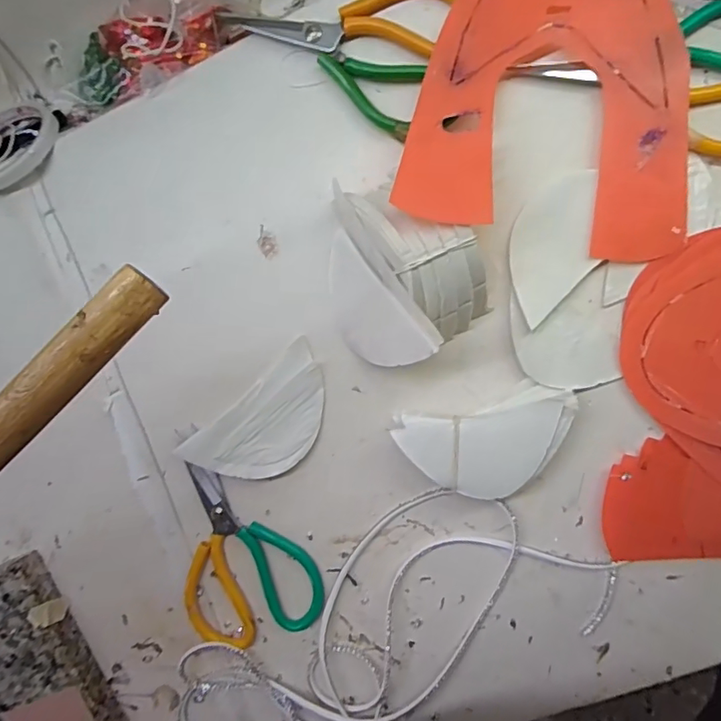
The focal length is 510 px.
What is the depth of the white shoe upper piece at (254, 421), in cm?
41.8
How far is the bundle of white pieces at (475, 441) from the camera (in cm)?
39.1
